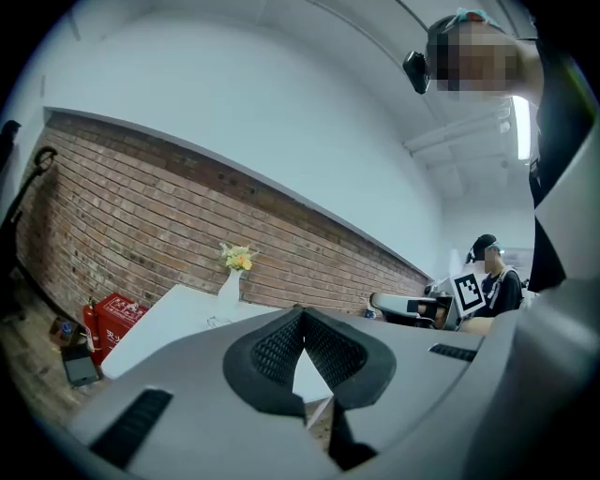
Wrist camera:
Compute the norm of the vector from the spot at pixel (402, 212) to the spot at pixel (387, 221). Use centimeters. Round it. roughly 32 centimeters
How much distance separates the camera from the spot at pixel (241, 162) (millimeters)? I'd estimate 599 millimeters.
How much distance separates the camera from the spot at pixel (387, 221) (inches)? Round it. Roughly 44 inches from the viewpoint.
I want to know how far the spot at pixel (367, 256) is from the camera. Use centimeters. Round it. About 119 centimeters.
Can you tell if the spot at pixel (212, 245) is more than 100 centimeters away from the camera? no
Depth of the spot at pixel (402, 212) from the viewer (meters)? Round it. It's 1.23 meters away.
